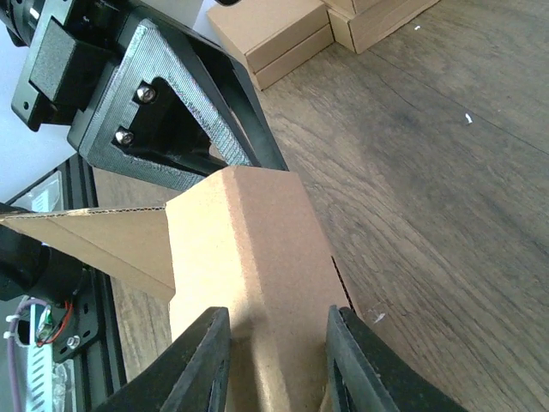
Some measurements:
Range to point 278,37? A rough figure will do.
47 centimetres.
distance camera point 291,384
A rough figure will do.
Depth: 9 centimetres.
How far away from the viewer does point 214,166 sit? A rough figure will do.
Estimated at 18 centimetres.
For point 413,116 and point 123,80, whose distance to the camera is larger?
Point 413,116 is the more distant one.
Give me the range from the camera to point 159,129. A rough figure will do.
16 centimetres or so.
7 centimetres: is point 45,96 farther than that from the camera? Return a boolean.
True
